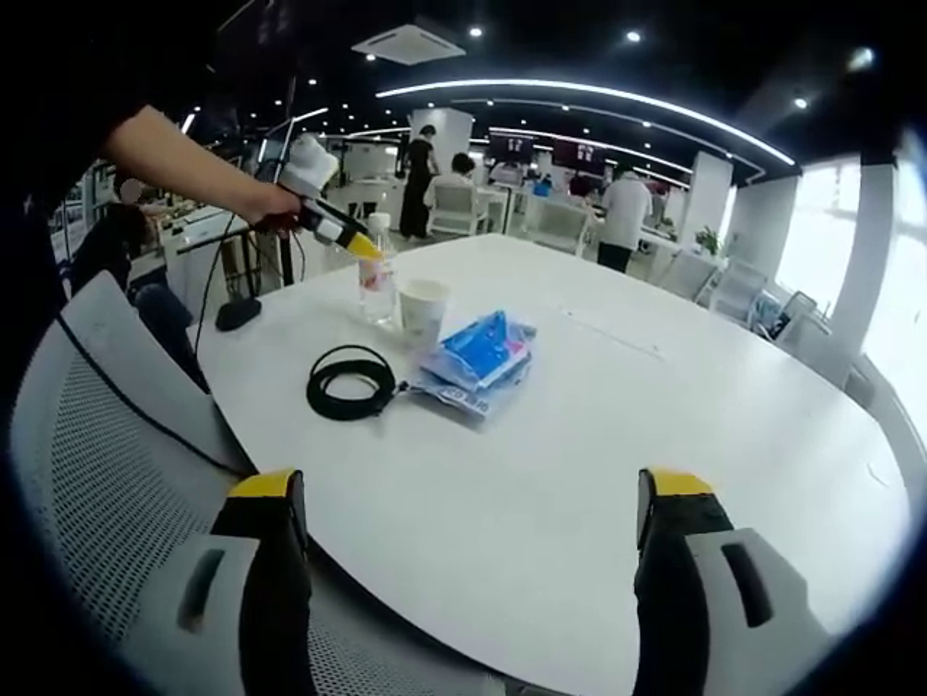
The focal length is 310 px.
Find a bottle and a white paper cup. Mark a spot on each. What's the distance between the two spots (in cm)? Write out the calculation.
Bottle: at (378, 283), depth: about 44.5 cm
White paper cup: at (423, 297), depth: about 41.9 cm
Offset across the image: about 7.9 cm
Depth offset = 44.5 - 41.9 = 2.6 cm
Straight-line distance = sqrt(offset across the image^2 + depth offset^2) = sqrt(7.9^2 + 2.6^2) = 8.3 cm
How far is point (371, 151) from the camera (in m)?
4.710
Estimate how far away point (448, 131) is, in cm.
483.3
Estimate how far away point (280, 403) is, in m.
0.306
